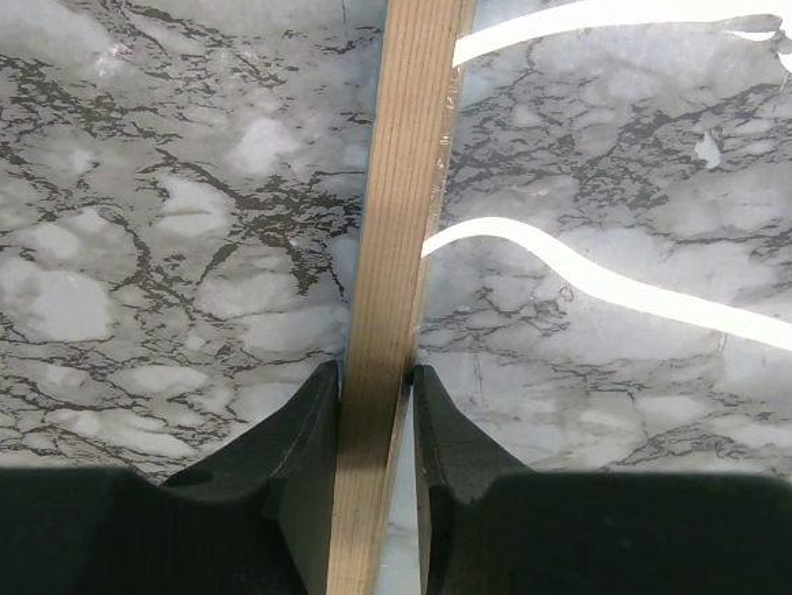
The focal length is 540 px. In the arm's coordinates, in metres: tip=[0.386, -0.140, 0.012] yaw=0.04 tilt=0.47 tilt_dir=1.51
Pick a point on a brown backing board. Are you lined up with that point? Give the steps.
Brown backing board: at (431, 8)
Going straight down, the gripper lands at: (376, 377)
Gap right in the picture ≈ 0.013 m
Gap up in the picture ≈ 0.090 m
Picture right, in the arm's axes = (cos(yaw), sin(yaw)) = (cos(0.04), sin(0.04)) = (0.999, 0.040)
Picture up, in the arm's axes = (-sin(yaw), cos(yaw)) = (-0.040, 0.999)
Move = gap right · picture right + gap up · picture up = 0.013 · (0.999, 0.040) + 0.090 · (-0.040, 0.999) = (0.009, 0.090) m
Target = tip + move = (0.386, -0.140) + (0.009, 0.090) = (0.395, -0.050) m
Length of the move = √(0.009² + 0.090²) = 0.090 m
Lined up (within 0.02 m)? 0.090 ≥ 0.02, so no
